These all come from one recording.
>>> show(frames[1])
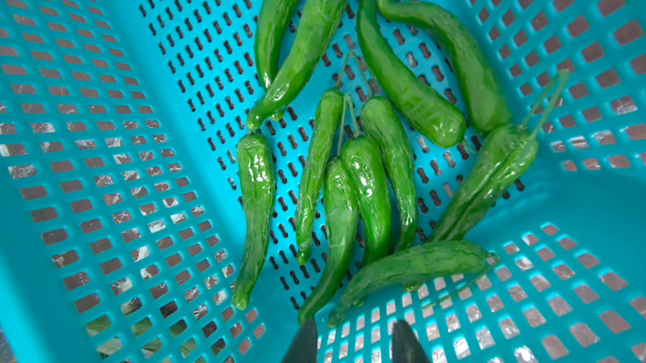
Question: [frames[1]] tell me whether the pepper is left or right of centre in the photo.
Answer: right

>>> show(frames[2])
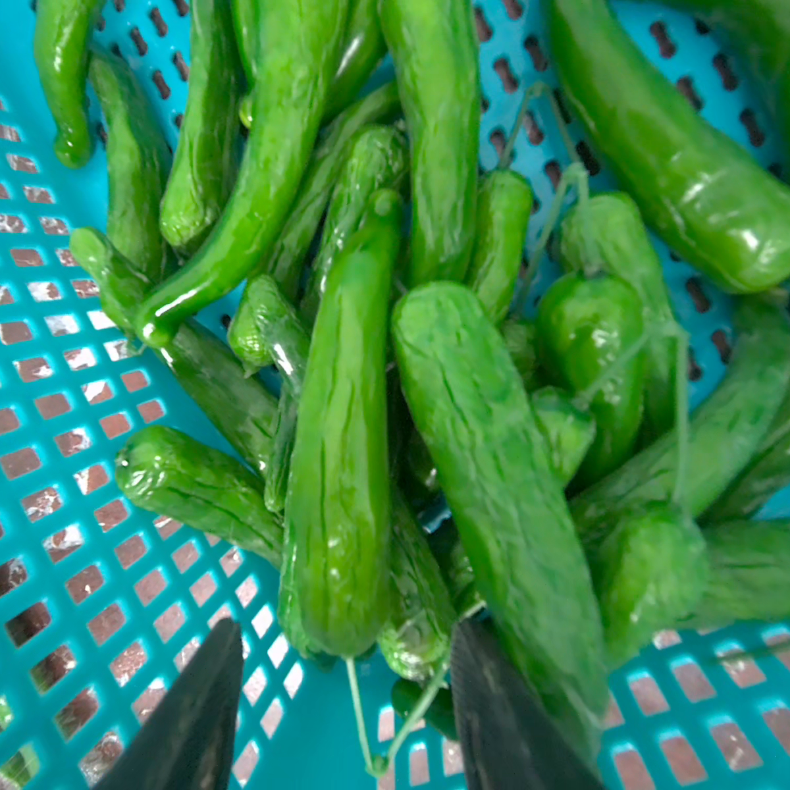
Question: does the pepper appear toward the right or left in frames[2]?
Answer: right

